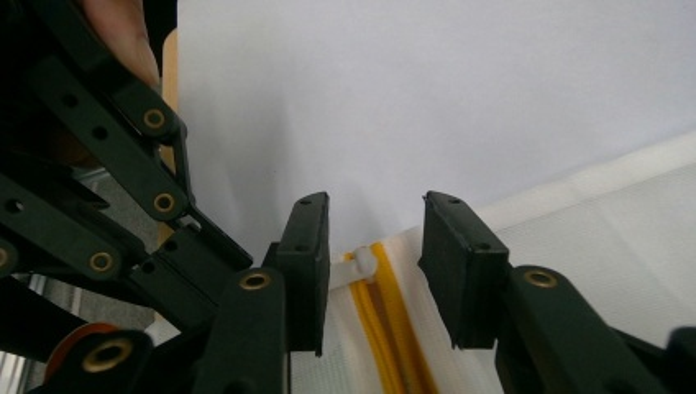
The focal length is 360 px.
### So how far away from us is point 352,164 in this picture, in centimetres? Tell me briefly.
Measured from the camera, point 352,164 is 15.0 centimetres away.

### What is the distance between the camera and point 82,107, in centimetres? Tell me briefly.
The distance between the lens and point 82,107 is 8.9 centimetres.

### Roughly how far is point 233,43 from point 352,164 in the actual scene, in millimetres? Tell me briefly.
Point 233,43 and point 352,164 sit about 120 millimetres from each other.

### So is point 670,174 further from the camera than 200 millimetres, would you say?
No.

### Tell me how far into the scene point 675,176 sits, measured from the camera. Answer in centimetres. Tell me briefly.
Point 675,176 sits 11.9 centimetres from the camera.

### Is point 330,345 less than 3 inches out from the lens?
No.

